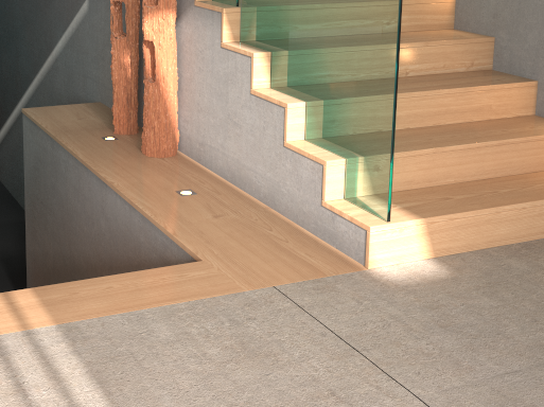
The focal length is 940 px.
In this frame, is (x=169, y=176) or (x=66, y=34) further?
(x=66, y=34)

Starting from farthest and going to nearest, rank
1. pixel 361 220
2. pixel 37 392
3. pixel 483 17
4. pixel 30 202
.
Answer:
pixel 30 202 > pixel 483 17 > pixel 361 220 > pixel 37 392

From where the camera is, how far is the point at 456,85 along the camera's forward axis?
15.0 ft

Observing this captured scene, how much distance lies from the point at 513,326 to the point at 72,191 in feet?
9.09

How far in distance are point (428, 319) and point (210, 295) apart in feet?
2.48

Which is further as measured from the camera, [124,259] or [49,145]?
[49,145]

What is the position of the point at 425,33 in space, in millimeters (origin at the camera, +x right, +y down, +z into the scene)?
(820, -909, 5037)

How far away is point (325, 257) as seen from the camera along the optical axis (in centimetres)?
382

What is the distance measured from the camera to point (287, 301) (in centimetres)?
340

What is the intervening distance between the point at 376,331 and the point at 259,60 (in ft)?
5.20

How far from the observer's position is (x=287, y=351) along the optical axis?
305 cm

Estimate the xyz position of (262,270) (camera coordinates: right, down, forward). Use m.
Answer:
(-0.04, 0.25, 3.65)

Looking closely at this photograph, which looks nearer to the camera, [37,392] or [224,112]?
[37,392]

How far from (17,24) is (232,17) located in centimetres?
426

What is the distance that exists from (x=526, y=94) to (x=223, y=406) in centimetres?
269

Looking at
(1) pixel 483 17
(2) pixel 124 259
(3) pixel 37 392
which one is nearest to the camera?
(3) pixel 37 392

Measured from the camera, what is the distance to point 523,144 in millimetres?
4369

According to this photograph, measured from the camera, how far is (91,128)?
18.5 ft

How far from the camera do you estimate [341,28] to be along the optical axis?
3.80 m

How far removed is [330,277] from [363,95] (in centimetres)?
72

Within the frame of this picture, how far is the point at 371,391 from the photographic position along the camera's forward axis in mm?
2844

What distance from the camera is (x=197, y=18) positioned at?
479 centimetres

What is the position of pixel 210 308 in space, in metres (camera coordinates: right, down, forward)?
(-0.22, 0.36, 3.31)
